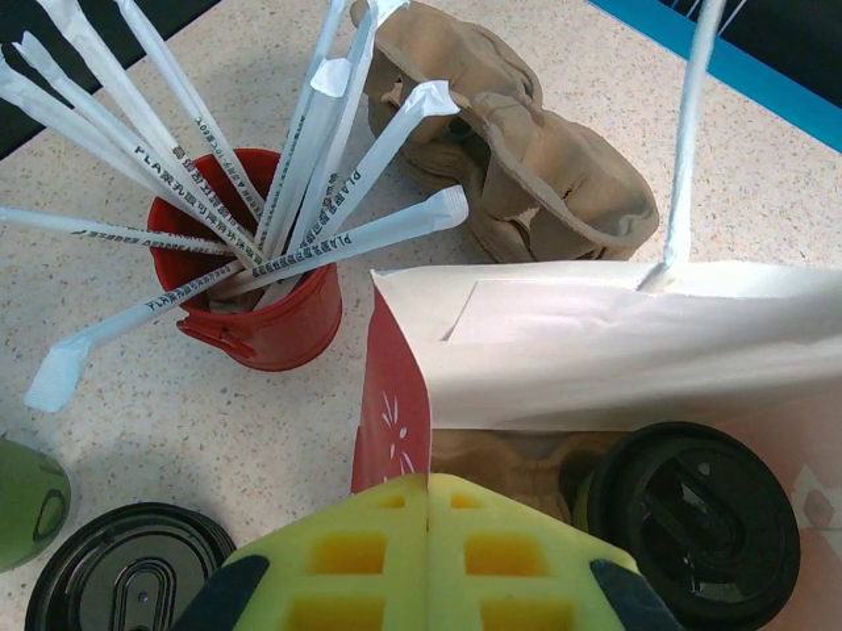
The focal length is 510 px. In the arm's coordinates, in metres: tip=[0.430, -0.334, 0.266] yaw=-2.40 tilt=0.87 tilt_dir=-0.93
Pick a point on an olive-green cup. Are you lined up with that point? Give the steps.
Olive-green cup: pixel (33, 480)
Spot straight below the gripper: (383, 519)
Gap right in the picture ≈ -0.185 m
Gap up in the picture ≈ 0.016 m
Picture right, in the arm's axes = (cos(yaw), sin(yaw)) = (cos(-2.40), sin(-2.40)) = (-0.737, -0.675)
Picture up, in the arm's axes = (-sin(yaw), cos(yaw)) = (0.675, -0.737)
Move = gap right × picture right + gap up × picture up = -0.185 × (-0.737, -0.675) + 0.016 × (0.675, -0.737) = (0.147, 0.113) m
Goal = tip + move = (0.430, -0.334) + (0.147, 0.113) = (0.577, -0.221) m
Length of the move = √(0.147² + 0.113²) = 0.185 m
Lined up (within 0.02 m)? 0.185 ≥ 0.02, so no
